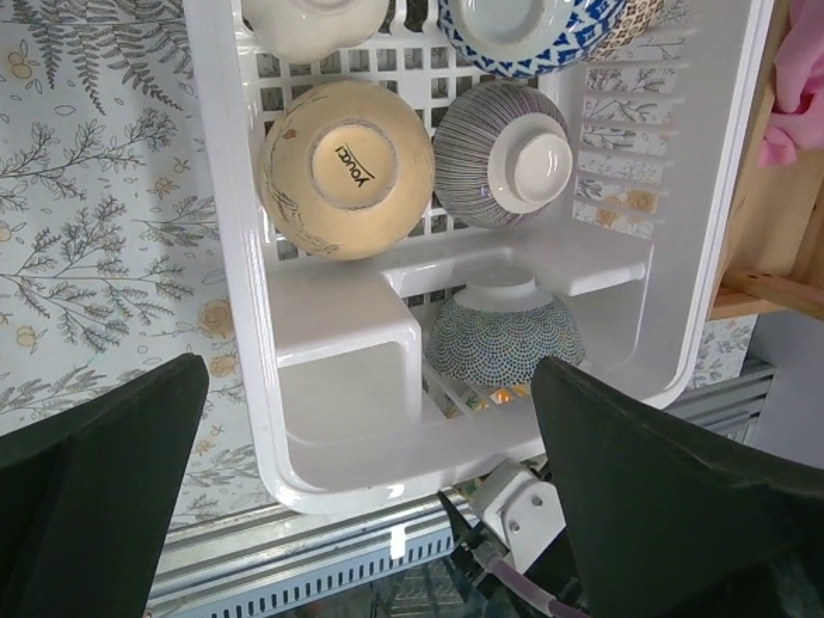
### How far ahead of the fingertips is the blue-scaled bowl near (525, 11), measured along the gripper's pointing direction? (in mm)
Close to 221 millimeters.

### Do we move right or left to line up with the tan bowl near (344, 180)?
Pretty sure it's left.

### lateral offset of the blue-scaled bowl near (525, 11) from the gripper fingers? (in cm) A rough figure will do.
Approximately 8 centimeters to the right.

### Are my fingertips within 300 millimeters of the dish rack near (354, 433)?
yes

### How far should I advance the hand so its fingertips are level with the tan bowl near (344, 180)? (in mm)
157 millimeters along the approach axis.

